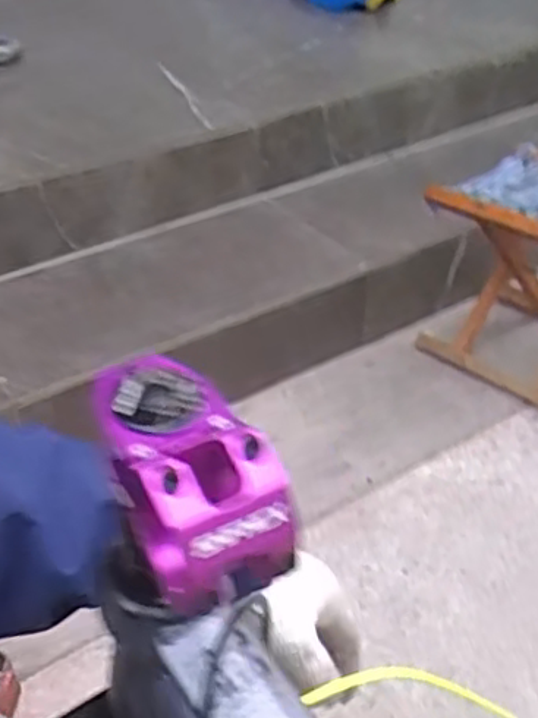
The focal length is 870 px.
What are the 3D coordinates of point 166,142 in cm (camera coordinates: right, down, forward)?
(-15.9, -33.5, 137.2)

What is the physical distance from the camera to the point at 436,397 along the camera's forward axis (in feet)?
4.282

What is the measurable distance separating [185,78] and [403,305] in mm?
573

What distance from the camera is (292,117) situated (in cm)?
148.9

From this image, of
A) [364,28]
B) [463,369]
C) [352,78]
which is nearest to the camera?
[463,369]

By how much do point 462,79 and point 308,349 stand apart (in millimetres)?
612

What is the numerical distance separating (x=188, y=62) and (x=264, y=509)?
1.433m

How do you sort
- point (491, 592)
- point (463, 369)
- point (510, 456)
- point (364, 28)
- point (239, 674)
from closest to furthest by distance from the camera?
point (239, 674) < point (491, 592) < point (510, 456) < point (463, 369) < point (364, 28)

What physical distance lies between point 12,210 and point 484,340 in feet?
2.524

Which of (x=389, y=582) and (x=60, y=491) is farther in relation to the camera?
(x=389, y=582)

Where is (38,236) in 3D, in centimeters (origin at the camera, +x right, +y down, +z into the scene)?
(-35.6, -18.8, 136.1)

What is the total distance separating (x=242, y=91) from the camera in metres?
1.617

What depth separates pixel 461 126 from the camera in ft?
5.534

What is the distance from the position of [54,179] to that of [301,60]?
0.602m

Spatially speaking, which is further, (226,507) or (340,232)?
(340,232)

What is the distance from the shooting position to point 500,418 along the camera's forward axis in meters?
1.275

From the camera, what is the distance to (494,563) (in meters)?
1.080

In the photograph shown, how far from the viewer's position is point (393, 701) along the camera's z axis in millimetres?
919

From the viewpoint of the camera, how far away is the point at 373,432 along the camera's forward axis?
1248 mm

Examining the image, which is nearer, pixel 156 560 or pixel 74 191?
pixel 156 560

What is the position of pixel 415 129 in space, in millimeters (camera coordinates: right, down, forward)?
(267, -417, 1613)

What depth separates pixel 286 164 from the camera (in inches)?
60.16

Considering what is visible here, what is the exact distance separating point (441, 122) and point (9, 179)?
31.68 inches
